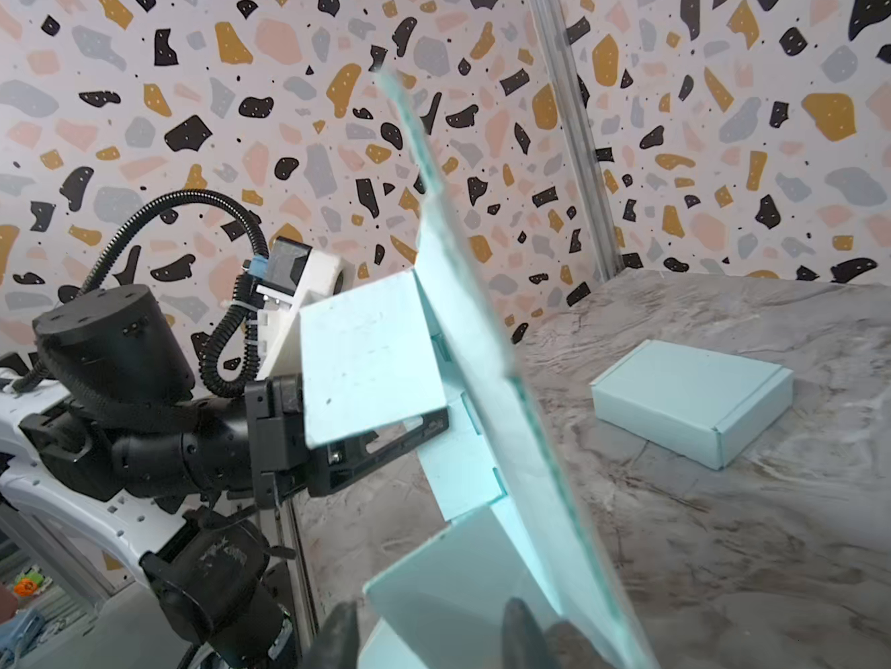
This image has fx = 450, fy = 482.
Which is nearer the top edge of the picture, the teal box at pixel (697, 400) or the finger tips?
the teal box at pixel (697, 400)

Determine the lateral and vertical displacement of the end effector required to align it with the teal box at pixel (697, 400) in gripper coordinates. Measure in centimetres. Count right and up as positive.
25.8, -13.2

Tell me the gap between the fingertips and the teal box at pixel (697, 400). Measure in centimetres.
42.1

